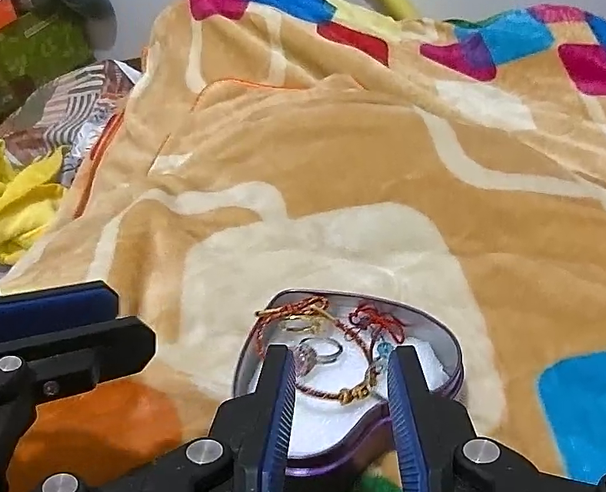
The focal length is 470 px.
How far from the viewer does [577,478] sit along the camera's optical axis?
0.521 ft

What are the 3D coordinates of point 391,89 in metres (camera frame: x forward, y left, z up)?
(0.516, -0.099, 0.179)

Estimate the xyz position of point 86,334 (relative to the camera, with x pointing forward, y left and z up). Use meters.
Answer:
(0.125, 0.062, -0.025)

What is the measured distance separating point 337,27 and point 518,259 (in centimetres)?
50.5

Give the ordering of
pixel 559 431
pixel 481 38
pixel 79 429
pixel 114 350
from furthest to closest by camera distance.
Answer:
pixel 481 38 → pixel 79 429 → pixel 559 431 → pixel 114 350

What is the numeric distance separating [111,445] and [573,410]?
22.3 cm

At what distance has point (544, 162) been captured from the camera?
1.071ft

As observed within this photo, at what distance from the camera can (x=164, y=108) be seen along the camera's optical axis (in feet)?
1.93

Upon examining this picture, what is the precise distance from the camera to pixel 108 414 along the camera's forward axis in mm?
224

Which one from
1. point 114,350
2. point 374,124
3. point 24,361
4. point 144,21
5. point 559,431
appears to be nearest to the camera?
point 24,361

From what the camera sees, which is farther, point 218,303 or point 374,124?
point 374,124

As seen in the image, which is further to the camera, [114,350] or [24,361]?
[114,350]

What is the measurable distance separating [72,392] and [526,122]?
0.55 meters

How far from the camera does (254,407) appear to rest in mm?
96

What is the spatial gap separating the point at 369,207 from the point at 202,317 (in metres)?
0.13

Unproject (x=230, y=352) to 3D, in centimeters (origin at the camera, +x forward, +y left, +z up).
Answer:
(25.4, 4.0, -5.8)

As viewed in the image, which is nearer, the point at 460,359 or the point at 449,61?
the point at 460,359

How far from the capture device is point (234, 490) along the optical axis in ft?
0.24

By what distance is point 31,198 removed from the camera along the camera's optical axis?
0.55 m

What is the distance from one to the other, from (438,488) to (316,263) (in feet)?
0.74

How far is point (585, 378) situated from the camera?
195 mm

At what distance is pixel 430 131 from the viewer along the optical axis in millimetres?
345

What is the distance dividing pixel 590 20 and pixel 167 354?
721 mm
